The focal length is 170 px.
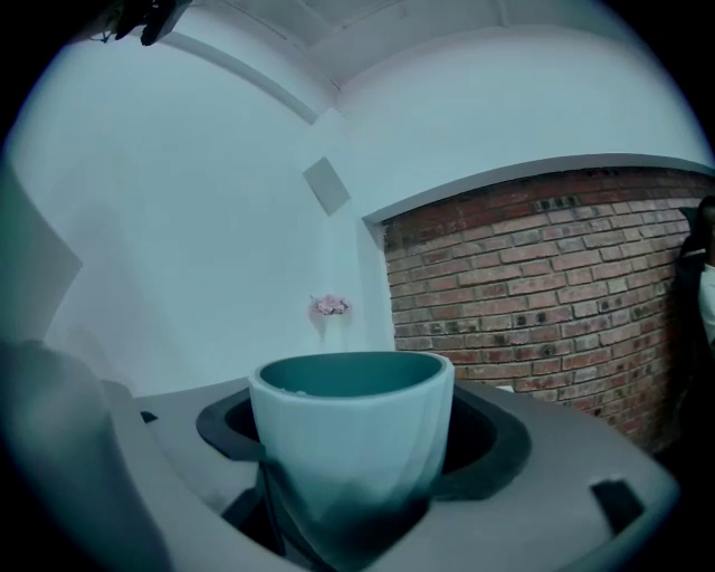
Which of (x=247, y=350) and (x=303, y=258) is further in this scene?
(x=303, y=258)

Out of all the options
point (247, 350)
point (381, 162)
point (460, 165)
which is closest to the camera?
point (247, 350)

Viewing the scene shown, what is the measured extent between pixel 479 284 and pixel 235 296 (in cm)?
77.7

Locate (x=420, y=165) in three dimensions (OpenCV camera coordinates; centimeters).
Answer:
(24.6, -47.8, 55.7)

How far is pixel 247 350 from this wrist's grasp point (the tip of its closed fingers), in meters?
0.43

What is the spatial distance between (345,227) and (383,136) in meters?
0.54

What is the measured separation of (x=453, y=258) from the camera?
1.930 ft

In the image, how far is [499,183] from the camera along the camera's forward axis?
480 millimetres

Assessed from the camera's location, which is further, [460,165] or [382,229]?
[382,229]

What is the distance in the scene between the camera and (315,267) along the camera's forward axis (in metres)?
0.64

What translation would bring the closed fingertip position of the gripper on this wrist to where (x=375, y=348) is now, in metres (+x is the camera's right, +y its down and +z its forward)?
(0.073, 0.173, 0.498)

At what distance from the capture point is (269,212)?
51.3cm

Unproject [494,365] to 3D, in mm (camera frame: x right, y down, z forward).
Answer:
(474, 274, 461)

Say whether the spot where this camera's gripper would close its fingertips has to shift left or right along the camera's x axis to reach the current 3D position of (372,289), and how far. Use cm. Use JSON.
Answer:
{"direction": "right", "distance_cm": 6.3}

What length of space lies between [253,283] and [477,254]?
2.478 feet

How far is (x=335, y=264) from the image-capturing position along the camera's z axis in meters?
0.66

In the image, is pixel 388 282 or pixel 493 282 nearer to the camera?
pixel 493 282

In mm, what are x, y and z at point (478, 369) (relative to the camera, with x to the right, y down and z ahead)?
(430, 293, 491)

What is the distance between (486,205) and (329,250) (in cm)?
66.3

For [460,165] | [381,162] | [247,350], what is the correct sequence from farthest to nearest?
[381,162], [460,165], [247,350]

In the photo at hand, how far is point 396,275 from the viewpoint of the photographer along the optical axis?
0.72m

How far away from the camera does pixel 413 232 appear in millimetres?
690

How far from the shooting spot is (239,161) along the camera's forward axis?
425 millimetres

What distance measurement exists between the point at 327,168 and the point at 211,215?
458mm

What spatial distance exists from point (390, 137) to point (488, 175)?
49.6 centimetres

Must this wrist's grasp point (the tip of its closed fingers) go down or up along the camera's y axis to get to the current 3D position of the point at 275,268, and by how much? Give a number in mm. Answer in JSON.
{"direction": "up", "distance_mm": 113}

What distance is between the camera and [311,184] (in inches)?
25.96
